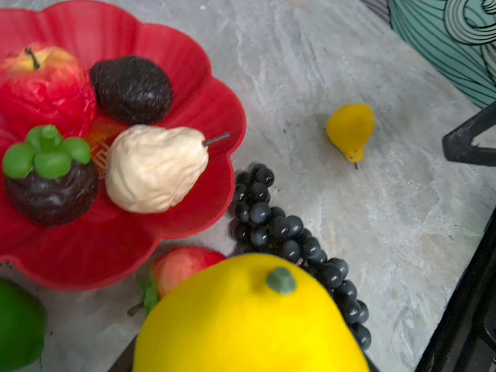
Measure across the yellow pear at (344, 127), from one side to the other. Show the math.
Physical span ~ 4.9 cm
Endpoints: (327, 121), (369, 137)
Span in the image = sqrt((369 - 327)**2 + (137 - 121)**2) = 45 px
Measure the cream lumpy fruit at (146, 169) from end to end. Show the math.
Physical span ~ 6.7 cm
Endpoints: (108, 167), (202, 172)
Span in the image = sqrt((202 - 108)**2 + (172 - 167)**2) = 94 px
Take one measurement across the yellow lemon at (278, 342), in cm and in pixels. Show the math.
Physical span ~ 5.1 cm
Endpoints: (137, 342), (355, 342)
Span in the image = 355 - 137 = 218 px
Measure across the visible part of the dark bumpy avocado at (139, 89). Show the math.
Physical span ~ 6.6 cm
Endpoints: (96, 98), (171, 84)
Span in the image = sqrt((171 - 96)**2 + (98 - 84)**2) = 76 px
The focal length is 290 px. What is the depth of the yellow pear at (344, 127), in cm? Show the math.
Distance from the camera = focal length * physical span / span in the image = 290 * 4.9 / 45 = 31.6 cm
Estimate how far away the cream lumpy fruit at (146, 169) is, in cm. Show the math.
Distance from the camera = focal length * physical span / span in the image = 290 * 6.7 / 94 = 20.7 cm
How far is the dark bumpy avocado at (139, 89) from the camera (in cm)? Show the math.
Distance from the camera = focal length * physical span / span in the image = 290 * 6.6 / 76 = 25.2 cm
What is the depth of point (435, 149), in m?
0.405
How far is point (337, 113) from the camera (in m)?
0.326
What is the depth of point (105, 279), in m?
0.177
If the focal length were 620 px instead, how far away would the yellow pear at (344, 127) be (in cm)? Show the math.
Distance from the camera = focal length * physical span / span in the image = 620 * 4.9 / 45 = 67.5 cm
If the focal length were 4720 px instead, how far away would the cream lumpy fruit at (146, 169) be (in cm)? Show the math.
Distance from the camera = focal length * physical span / span in the image = 4720 * 6.7 / 94 = 336.4 cm
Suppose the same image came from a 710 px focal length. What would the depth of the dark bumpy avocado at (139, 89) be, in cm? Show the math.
Distance from the camera = focal length * physical span / span in the image = 710 * 6.6 / 76 = 61.7 cm
